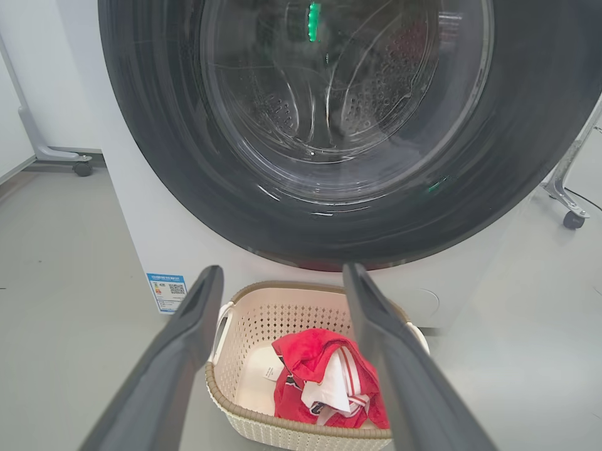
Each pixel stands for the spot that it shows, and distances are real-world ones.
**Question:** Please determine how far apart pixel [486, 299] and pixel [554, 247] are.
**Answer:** 47.9 centimetres

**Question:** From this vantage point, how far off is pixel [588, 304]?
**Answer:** 85.3 centimetres

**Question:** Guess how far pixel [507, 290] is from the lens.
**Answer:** 81.8 centimetres

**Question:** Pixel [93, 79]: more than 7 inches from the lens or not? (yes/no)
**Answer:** Yes

